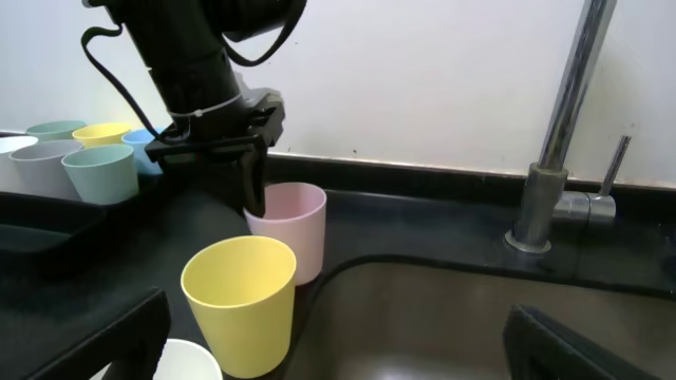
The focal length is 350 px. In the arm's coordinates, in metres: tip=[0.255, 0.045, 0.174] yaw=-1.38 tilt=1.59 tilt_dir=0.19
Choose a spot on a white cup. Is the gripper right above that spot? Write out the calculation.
White cup: pixel (192, 363)
Where the gripper would land: below the picture
Error right in the picture ≈ -0.112 m
Error up in the picture ≈ 0.095 m
Picture right, in the arm's axes = (cos(yaw), sin(yaw)) = (cos(-1.38), sin(-1.38)) = (0.190, -0.982)
Picture up, in the arm's axes = (-sin(yaw), cos(yaw)) = (0.982, 0.190)
Move = error right · picture right + error up · picture up = -0.112 · (0.190, -0.982) + 0.095 · (0.982, 0.190) = (0.072, 0.128) m
New position = tip + move = (0.255, 0.045) + (0.072, 0.128) = (0.327, 0.173) m
Distance to move = √(0.072² + 0.128²) = 0.147 m
Lined up (within 0.02 m)? 0.147 ≥ 0.02, so no
